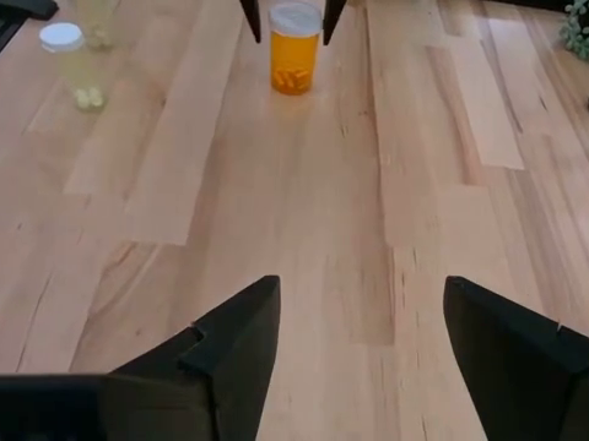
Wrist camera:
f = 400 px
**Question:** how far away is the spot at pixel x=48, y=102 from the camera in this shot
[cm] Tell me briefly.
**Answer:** In camera coordinates, the spot at pixel x=48, y=102 has a depth of 34.1 centimetres.

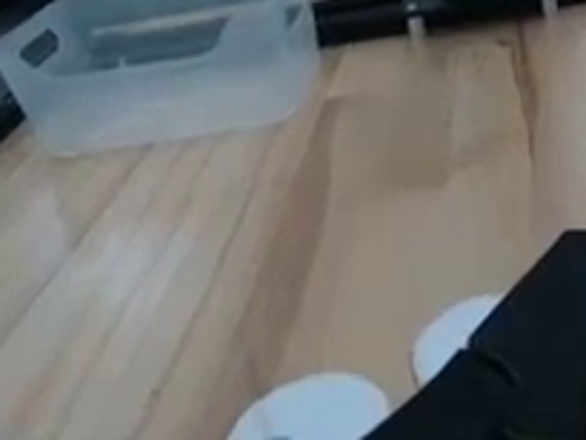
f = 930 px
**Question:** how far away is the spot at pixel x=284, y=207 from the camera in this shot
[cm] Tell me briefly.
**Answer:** In camera coordinates, the spot at pixel x=284, y=207 has a depth of 52.8 centimetres.

